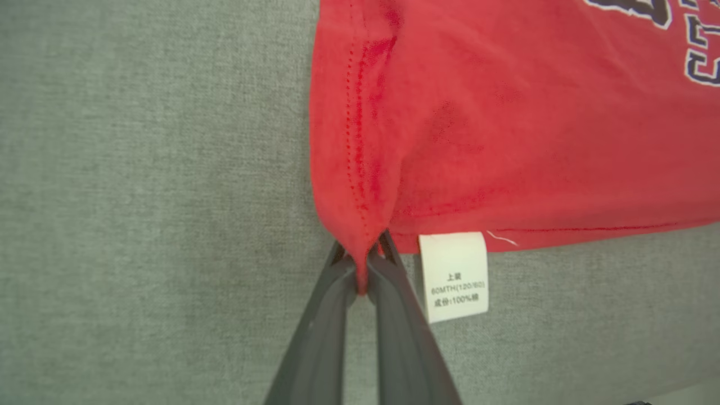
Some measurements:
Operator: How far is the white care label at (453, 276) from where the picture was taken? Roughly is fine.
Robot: 101 mm.
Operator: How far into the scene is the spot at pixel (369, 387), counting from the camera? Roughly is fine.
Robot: 97 mm.
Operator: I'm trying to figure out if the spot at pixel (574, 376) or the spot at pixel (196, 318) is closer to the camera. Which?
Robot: The spot at pixel (196, 318).
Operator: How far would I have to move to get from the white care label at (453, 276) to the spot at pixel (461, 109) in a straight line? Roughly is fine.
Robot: 66 mm.
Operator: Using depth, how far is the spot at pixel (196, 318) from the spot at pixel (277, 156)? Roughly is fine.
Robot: 60 mm.
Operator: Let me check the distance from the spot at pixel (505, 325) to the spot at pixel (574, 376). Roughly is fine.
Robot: 48 mm.
